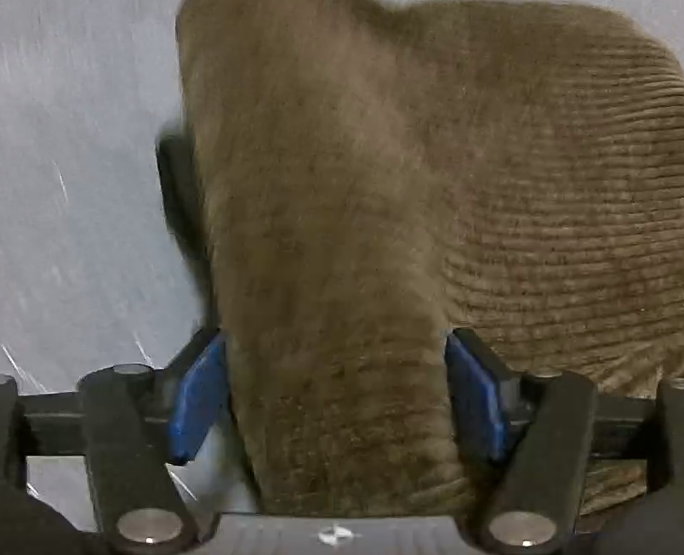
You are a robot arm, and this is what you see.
Input: Relative to the camera, is the spot at 73,203 farther off than the spot at 196,381?
Output: yes
Input: the spot at 599,194 further from lens than the spot at 282,439
Output: yes
Input: Quick one: depth of the spot at 21,25?
Output: around 22.2 centimeters
Input: Depth to the spot at 38,122, please.
Output: around 19.3 centimeters
